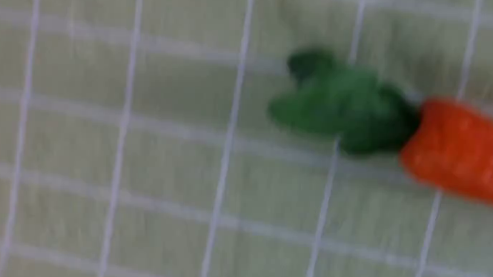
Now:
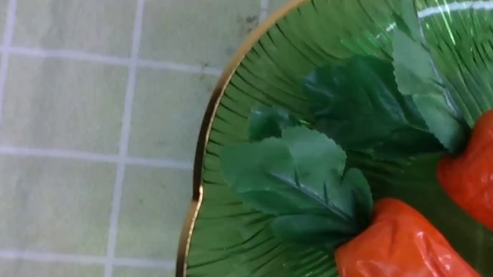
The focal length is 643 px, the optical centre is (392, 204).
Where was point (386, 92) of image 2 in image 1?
out of view
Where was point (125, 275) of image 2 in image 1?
out of view
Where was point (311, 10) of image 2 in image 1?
out of view
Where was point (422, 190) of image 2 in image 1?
out of view
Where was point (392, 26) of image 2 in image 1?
out of view
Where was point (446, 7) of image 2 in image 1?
out of view
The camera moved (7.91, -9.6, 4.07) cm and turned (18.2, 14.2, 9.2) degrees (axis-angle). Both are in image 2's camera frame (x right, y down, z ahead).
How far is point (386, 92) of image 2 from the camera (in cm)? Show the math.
Same point in image 1: out of view, so can't triangulate
Depth ≈ 24.0 cm
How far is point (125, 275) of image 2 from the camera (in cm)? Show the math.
Same point in image 1: out of view, so can't triangulate
Depth ≈ 24.2 cm
